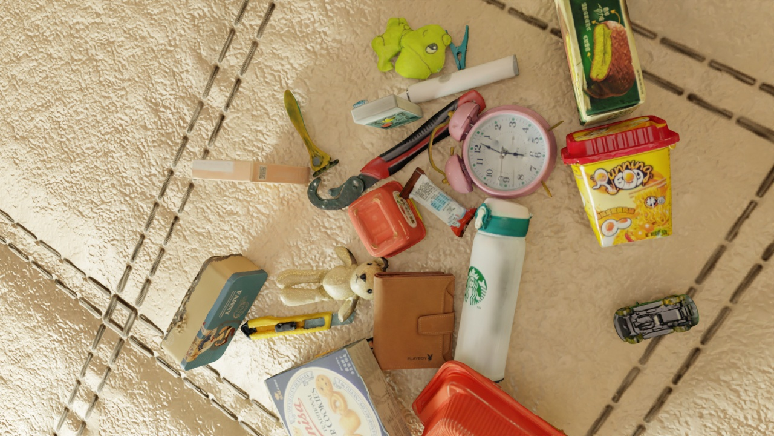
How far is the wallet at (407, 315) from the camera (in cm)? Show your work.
Edge pixels: (412, 272), (412, 369)
True size ≈ 12.7 cm
Apparent size = 369 − 272 = 97 px
Focal length ≈ 550 px
Depth = focal length × true size / apparent size = 550 × 12.7 / 97 = 72.0 cm
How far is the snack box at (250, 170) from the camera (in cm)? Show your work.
Edge pixels: (192, 169), (309, 174)
True size ≈ 15.5 cm
Apparent size = √((309 − 192)² + (174 − 169)²) = 117 px
Depth = focal length × true size / apparent size = 550 × 15.5 / 117 = 72.9 cm
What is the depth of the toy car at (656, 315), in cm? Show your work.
Edge pixels: (614, 328), (697, 308)
True size ≈ 10.0 cm
Apparent size = √((697 − 614)² + (328 − 308)²) = 85 px
Depth = focal length × true size / apparent size = 550 × 10.0 / 85 = 64.7 cm
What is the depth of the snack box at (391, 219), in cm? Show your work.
Edge pixels: (370, 191), (403, 251)
True size ≈ 9.0 cm
Apparent size = √((403 − 370)² + (251 − 191)²) = 68 px
Depth = focal length × true size / apparent size = 550 × 9.0 / 68 = 72.8 cm
